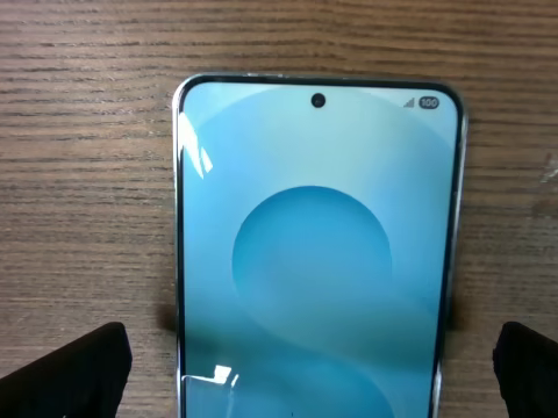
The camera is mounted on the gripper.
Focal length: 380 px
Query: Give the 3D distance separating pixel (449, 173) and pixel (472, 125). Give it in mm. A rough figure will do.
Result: Around 14 millimetres, point to point.
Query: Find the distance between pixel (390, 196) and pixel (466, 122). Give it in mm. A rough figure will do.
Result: Around 27 millimetres, point to point.
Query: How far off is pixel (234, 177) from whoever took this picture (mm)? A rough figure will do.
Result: I'd say 97 millimetres.
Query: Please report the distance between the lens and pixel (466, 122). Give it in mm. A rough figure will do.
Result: I'd say 91 millimetres.
